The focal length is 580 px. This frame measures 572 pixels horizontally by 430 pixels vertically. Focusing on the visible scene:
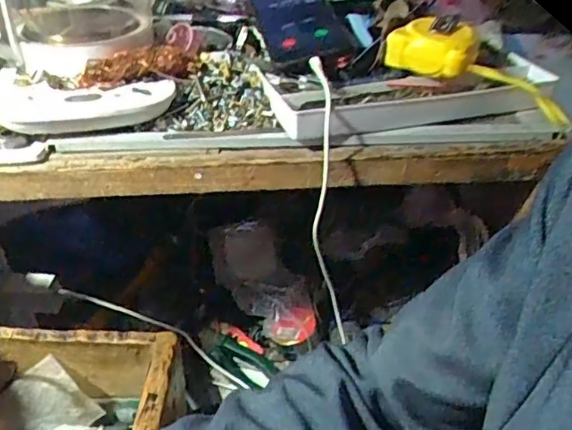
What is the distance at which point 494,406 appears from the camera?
0.327 metres

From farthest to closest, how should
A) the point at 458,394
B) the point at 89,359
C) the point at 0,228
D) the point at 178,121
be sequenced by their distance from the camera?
the point at 0,228, the point at 178,121, the point at 89,359, the point at 458,394

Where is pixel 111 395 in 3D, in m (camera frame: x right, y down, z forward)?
(-0.154, 0.160, 0.514)

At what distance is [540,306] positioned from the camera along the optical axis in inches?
11.55

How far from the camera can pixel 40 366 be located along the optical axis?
0.484m

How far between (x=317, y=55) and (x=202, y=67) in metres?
0.117

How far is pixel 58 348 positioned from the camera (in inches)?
18.88

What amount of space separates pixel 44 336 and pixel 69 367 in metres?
0.037

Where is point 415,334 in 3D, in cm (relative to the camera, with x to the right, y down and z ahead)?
(8.3, 7.7, 37.3)

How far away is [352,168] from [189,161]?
0.145m

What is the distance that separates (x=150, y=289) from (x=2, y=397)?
0.355 m

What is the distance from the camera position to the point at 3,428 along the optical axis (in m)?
0.489

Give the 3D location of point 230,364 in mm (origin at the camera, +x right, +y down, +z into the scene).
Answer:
(-78, 209, 814)

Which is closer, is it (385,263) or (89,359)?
(89,359)

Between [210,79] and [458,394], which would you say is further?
[210,79]

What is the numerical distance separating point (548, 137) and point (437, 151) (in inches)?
4.09

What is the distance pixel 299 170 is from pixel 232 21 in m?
0.219

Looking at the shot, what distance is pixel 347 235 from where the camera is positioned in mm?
797

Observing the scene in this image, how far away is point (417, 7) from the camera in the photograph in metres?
0.621

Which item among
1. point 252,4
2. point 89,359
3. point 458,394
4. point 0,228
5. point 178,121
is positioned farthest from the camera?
point 0,228

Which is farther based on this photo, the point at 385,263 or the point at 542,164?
the point at 385,263

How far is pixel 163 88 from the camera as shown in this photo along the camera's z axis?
0.549 meters

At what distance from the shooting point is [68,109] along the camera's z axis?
0.514m
